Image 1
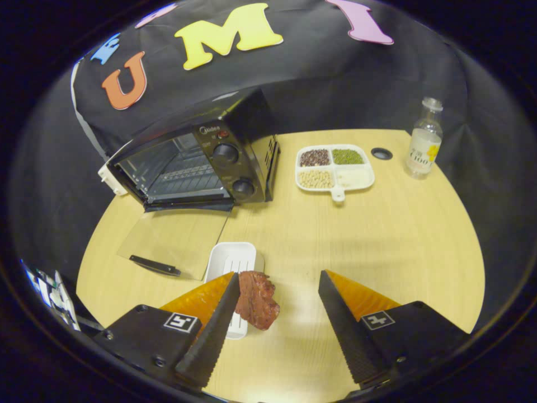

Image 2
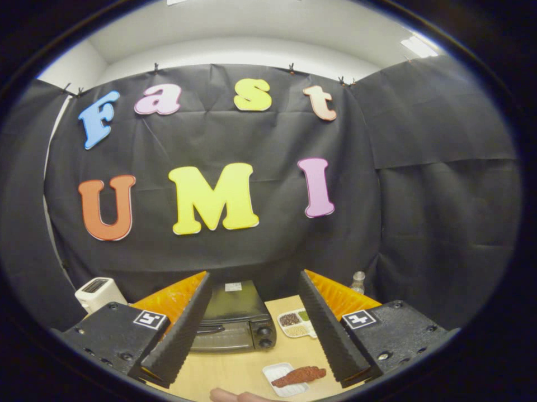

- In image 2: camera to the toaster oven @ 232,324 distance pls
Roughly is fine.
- That's 0.30 m.
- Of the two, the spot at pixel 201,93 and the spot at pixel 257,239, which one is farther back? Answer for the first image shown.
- Looks like the spot at pixel 201,93.
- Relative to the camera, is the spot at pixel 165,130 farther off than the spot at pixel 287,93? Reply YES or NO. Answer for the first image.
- NO
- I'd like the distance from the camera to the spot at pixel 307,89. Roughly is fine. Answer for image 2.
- That's 0.86 m.
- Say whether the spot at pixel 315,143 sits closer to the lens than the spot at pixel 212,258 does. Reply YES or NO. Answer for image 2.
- NO
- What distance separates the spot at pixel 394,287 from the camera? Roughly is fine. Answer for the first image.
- Looks like 0.17 m.
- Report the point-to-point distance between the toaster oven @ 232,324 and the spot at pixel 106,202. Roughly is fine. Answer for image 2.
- Around 0.72 m, point to point.
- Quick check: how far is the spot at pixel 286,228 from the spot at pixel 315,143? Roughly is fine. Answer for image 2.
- 0.50 m or so.
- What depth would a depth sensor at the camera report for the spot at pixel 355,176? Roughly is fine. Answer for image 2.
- Approximately 0.90 m.
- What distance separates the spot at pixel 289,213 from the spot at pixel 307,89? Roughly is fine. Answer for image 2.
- Looks like 0.84 m.
